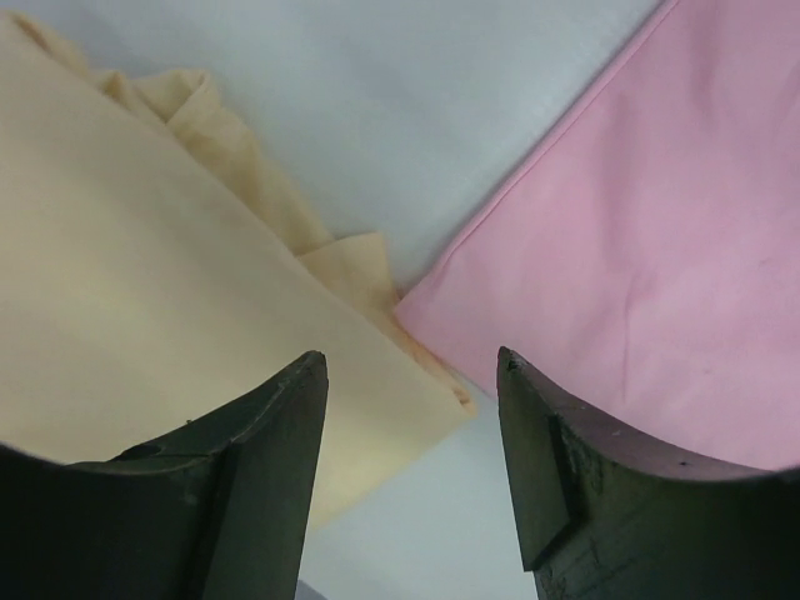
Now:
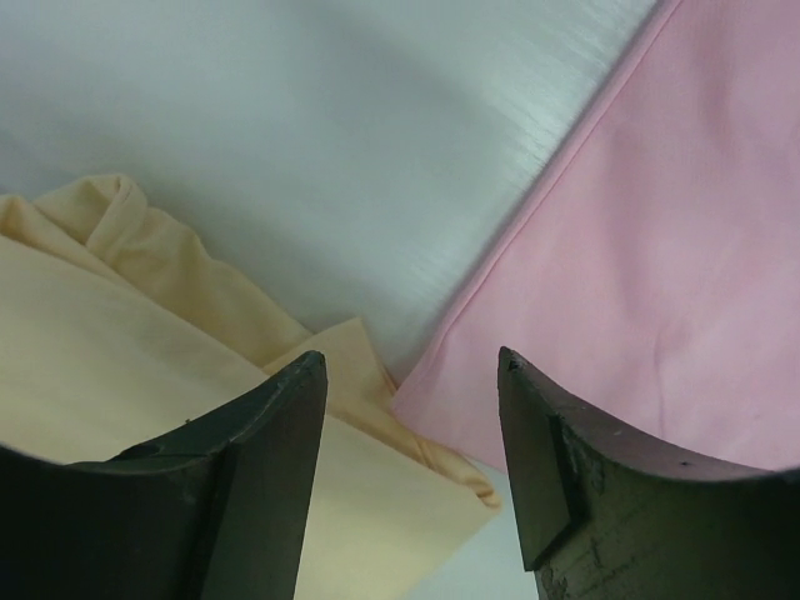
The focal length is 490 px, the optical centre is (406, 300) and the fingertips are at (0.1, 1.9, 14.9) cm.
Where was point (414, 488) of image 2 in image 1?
[406, 389]
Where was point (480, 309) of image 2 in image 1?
[483, 237]
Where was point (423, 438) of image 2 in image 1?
[419, 343]
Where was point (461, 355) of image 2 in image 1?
[462, 277]
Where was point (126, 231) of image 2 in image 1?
[201, 119]
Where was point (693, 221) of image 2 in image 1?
[672, 183]
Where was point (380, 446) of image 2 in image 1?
[383, 342]
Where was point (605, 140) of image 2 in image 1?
[609, 101]
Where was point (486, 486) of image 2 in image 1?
[466, 396]
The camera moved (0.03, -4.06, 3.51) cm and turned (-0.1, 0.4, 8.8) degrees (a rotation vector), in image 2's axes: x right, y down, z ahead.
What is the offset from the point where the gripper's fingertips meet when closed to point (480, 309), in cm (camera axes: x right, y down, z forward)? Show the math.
Match in image 1: (483, 237)
Lens distortion: small
With the camera's turn undone = (483, 237) rotated by (0.1, -0.4, -8.8) degrees = (469, 225)
Parallax in y = 225 - 309 = -84 px
Pixels from centre = 225 - 300 = -75 px
Depth = (focal length × move down - pixels from centre × move ahead) / parallax = (490 × (-4.06) - (-75) × 3.51) / (-84) = (-1989.4 - (-263.25)) / (-84) = -1726.15 / (-84) = 20.5 cm
Right of the camera = (x - centre x) × depth / focal length = (480 - 406) × 20.5 / 490 = 3.1 cm
Down from the camera = (y - centre y) × depth / focal length = (309 - 300) × 20.5 / 490 = 0.4 cm
Offset = (right, down, depth) - fingertips = (3.1, 0.4, 20.5) - (0.1, 1.9, 14.9) = (3.0, -1.5, 5.6) cm
Between the fingers? no
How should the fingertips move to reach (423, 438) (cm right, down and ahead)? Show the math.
Match in image 1: (419, 343)
Lens distortion: small
With the camera's turn undone = (419, 343) rotated by (0.1, -0.4, -8.8) degrees = (422, 340)
Parallax in y = 340 - 438 = -98 px
Pixels from centre = 340 - 300 = 40 px
Depth = (focal length × move down - pixels from centre × move ahead) / parallax = (490 × (-4.06) - 40 × 3.51) / (-98) = (-1989.4 - 140.4) / (-98) = -2129.8 / (-98) = 21.7 cm
Right of the camera = (x - centre x) × depth / focal length = (423 - 406) × 21.7 / 490 = 0.8 cm
Down from the camera = (y - centre y) × depth / focal length = (438 - 300) × 21.7 / 490 = 6.1 cm
Offset = (right, down, depth) - fingertips = (0.8, 6.1, 21.7) - (0.1, 1.9, 14.9) = (0.7, 4.2, 6.8) cm
Between the fingers? no
